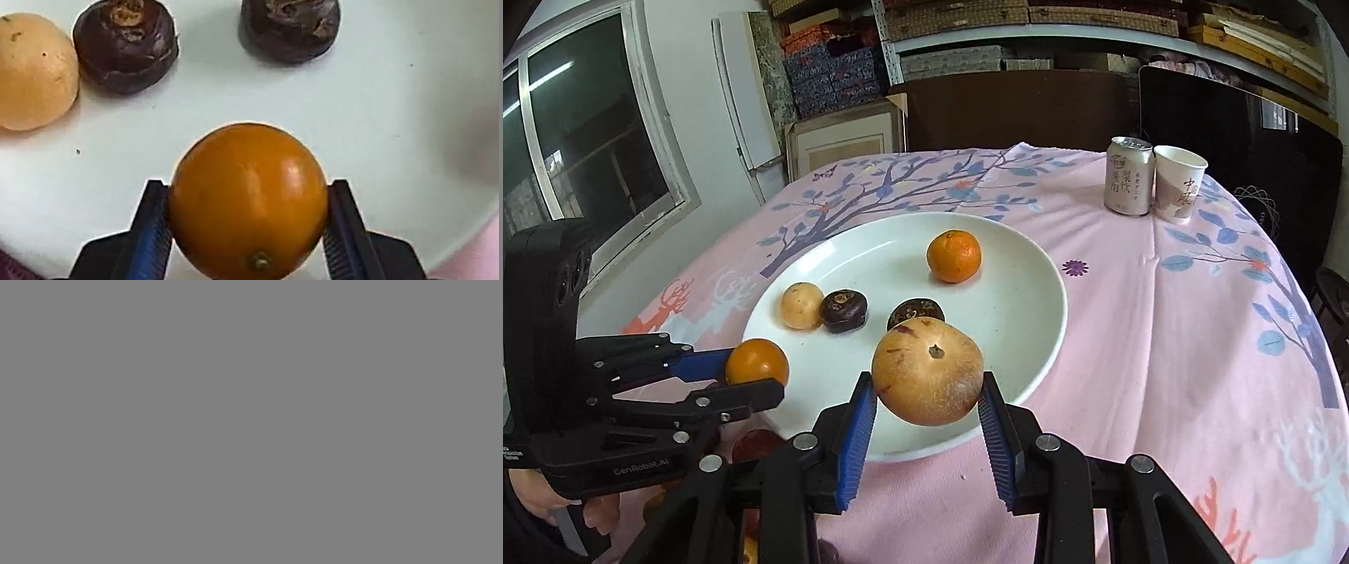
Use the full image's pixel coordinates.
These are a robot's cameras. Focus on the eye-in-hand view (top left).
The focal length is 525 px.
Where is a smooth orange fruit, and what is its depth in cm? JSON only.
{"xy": [247, 203], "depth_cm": 10.0}
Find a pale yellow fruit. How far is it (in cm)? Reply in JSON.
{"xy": [21, 71], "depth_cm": 16.3}
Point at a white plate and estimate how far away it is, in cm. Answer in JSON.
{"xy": [424, 53], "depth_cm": 22.3}
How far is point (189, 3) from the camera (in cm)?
23.1
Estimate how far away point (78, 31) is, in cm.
18.6
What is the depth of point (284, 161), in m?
0.106
